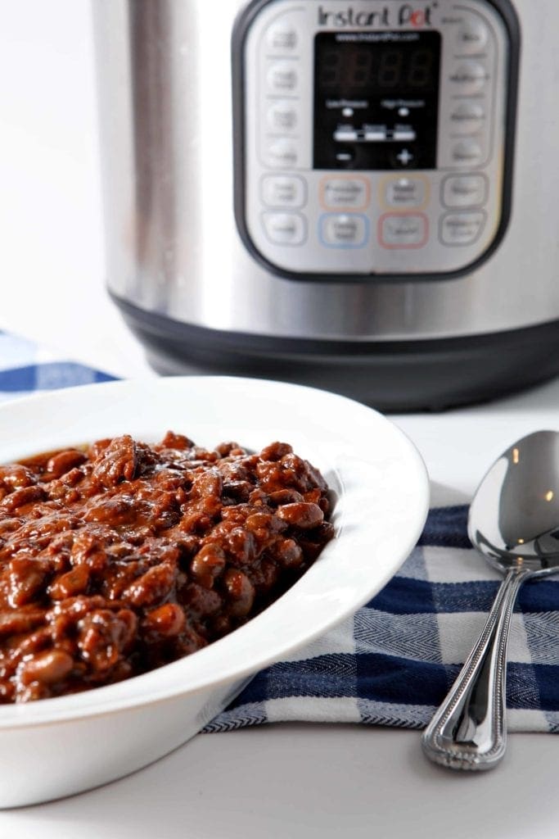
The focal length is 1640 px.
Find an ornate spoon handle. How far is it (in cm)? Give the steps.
Pixel: (477, 694)
Opposite edges: (455, 768), (516, 568)
Apparent size = √((516 − 455)² + (768 − 568)²) = 209 px
Actual size ≈ 6.9 cm
Distance from the camera = focal length × actual size ÷ apparent size = 1640 × 6.9 ÷ 209 = 54.1 cm
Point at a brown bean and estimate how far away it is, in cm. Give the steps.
Pixel: (46, 667)
Opposite edges: (20, 675), (73, 659)
Apparent size = √((73 − 20)² + (675 − 659)²) = 55 px
Actual size ≈ 1.7 cm
Distance from the camera = focal length × actual size ÷ apparent size = 1640 × 1.7 ÷ 55 = 50.7 cm
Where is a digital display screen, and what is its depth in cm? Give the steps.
Pixel: (376, 100)
Opposite edges: (364, 169), (388, 33)
Apparent size = √((388 − 364)² + (169 − 33)²) = 138 px
Actual size ≈ 5.8 cm
Distance from the camera = focal length × actual size ÷ apparent size = 1640 × 5.8 ÷ 138 = 68.9 cm
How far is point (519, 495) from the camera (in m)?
0.667
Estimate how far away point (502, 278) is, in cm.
73.2
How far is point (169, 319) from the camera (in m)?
0.762
